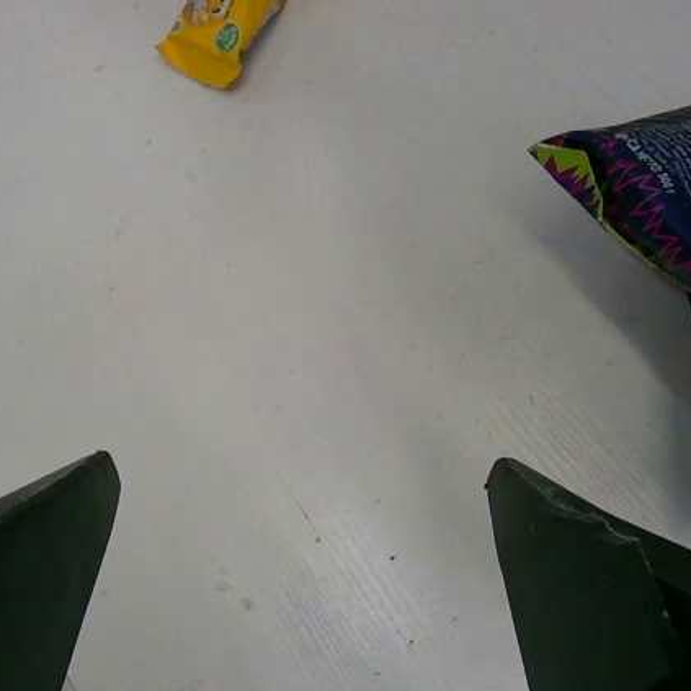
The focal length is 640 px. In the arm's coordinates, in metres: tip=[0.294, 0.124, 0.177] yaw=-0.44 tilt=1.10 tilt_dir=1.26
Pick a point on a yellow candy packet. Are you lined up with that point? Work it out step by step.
Yellow candy packet: at (206, 41)
Going straight down, the gripper lands at: (399, 502)
Error right in the picture ≈ -0.099 m
Error up in the picture ≈ 0.252 m
Picture right, in the arm's axes = (cos(yaw), sin(yaw)) = (cos(-0.44), sin(-0.44)) = (0.905, -0.426)
Picture up, in the arm's axes = (-sin(yaw), cos(yaw)) = (0.426, 0.905)
Move = error right × picture right + error up × picture up = -0.099 × (0.905, -0.426) + 0.252 × (0.426, 0.905) = (0.018, 0.270) m
Goal = tip + move = (0.294, 0.124) + (0.018, 0.270) = (0.312, 0.394) m
Length of the move = √(0.018² + 0.270²) = 0.271 m
Lined up (within 0.02 m)? 0.271 ≥ 0.02, so no
